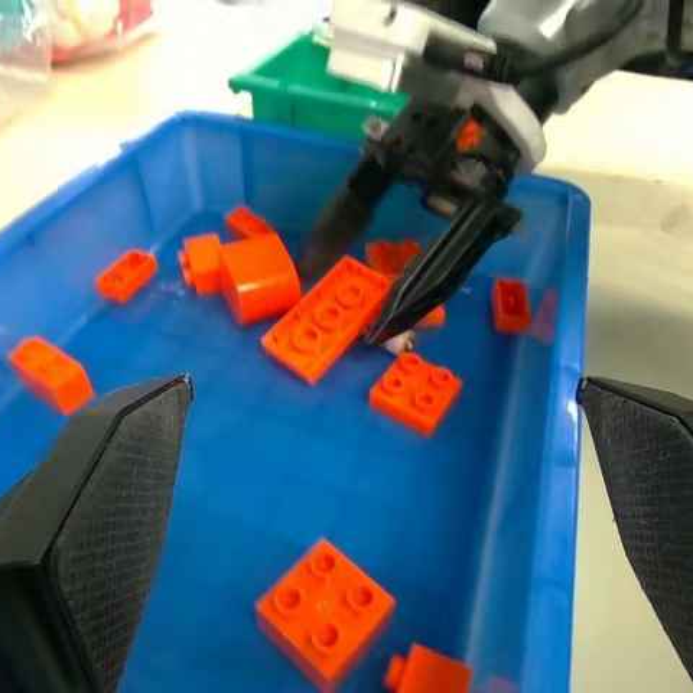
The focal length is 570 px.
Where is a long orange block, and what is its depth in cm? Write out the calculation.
Position in the image: (48, 371)
Opposite edges: (37, 394), (66, 354)
Size in pixels = √((66 - 37)² + (394 - 354)²) = 49 px
True size ≈ 2.1 cm
Depth = focal length · true size / size in pixels = 570 · 2.1 / 49 = 24.4 cm
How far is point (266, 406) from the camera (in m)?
0.247
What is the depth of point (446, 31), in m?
0.199
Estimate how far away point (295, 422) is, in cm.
24.1
